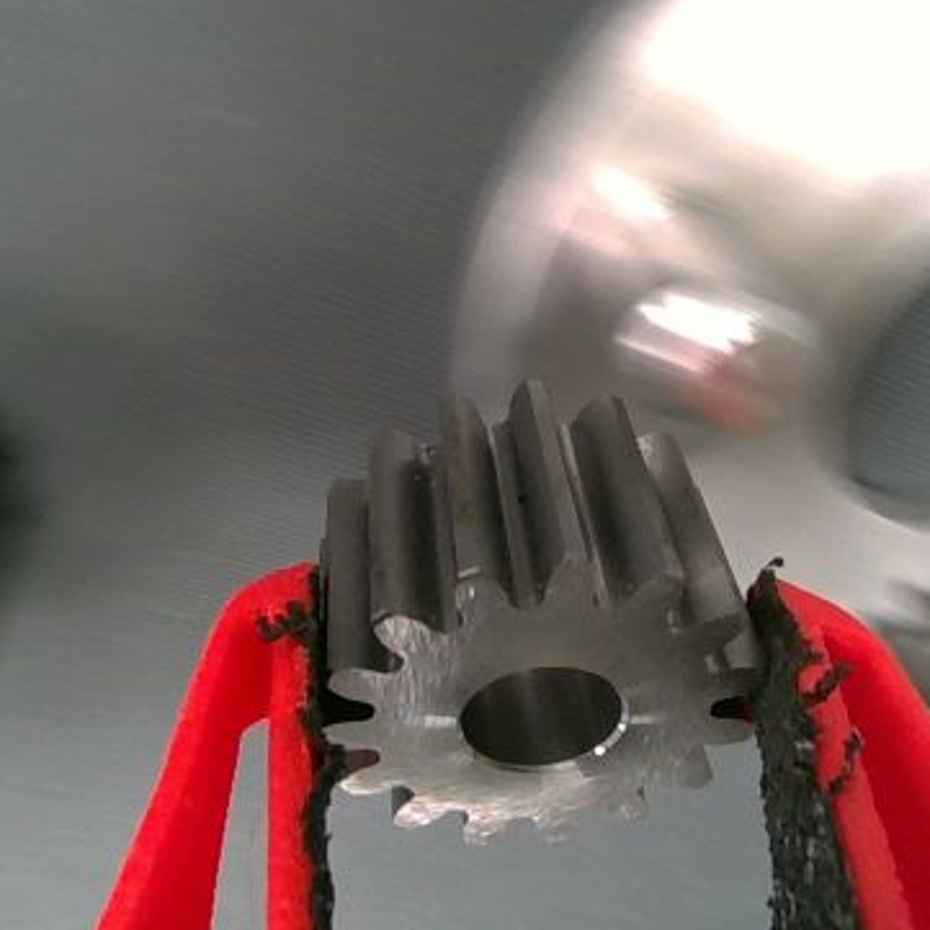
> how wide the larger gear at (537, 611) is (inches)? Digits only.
1.4
